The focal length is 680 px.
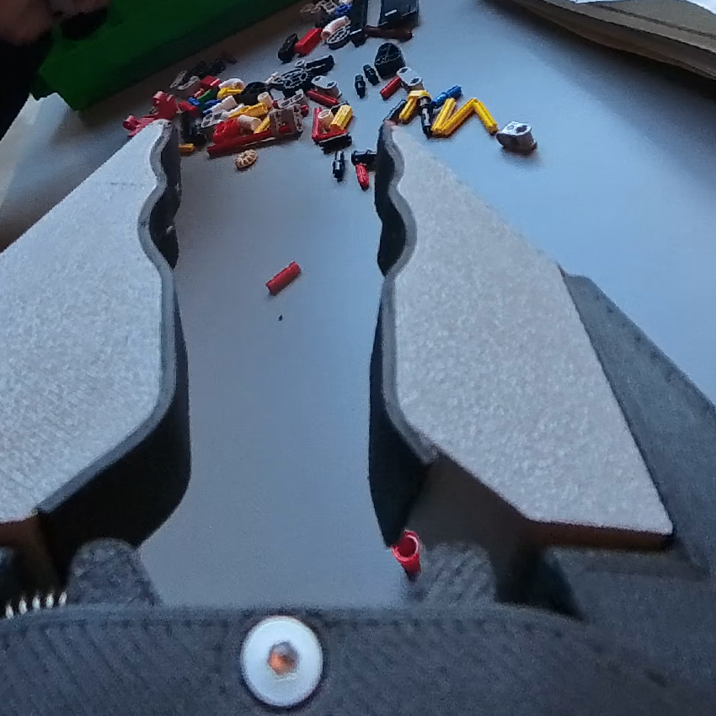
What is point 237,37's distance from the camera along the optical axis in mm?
487

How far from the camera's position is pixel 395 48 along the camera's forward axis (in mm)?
347

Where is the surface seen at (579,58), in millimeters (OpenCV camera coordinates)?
(97, -133, 287)

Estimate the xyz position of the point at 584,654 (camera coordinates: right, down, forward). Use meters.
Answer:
(0.016, 0.020, 0.060)

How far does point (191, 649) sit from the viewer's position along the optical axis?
0.056 m

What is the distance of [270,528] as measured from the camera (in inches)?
8.24

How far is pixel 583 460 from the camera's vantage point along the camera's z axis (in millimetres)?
77

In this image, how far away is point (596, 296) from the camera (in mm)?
95

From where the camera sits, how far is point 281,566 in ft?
0.659

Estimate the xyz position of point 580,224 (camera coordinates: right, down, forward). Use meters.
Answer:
(0.072, -0.047, 0.230)

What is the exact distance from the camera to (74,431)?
7.2 centimetres

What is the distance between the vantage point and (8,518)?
0.065 m
